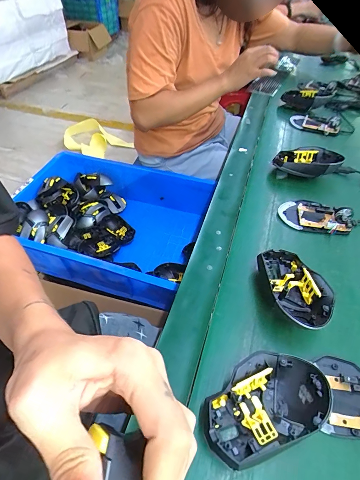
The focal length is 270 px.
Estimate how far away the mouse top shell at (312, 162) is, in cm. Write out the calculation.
Endpoints: (272, 161), (344, 161)
Actual size ≈ 13.6 cm
Apparent size = 344 − 272 = 72 px
Distance from the camera = focal length × actual size ÷ apparent size = 270 × 13.6 ÷ 72 = 51.0 cm
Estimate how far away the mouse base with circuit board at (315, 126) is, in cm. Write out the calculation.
Endpoints: (289, 123), (340, 127)
Actual size ≈ 12.0 cm
Apparent size = √((340 − 289)² + (127 − 123)²) = 51 px
Distance from the camera = focal length × actual size ÷ apparent size = 270 × 12.0 ÷ 51 = 63.5 cm
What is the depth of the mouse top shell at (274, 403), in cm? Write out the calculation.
Endpoints: (206, 439), (322, 372)
Actual size ≈ 12.8 cm
Apparent size = √((322 − 206)² + (439 − 372)²) = 134 px
Distance from the camera = focal length × actual size ÷ apparent size = 270 × 12.8 ÷ 134 = 25.8 cm
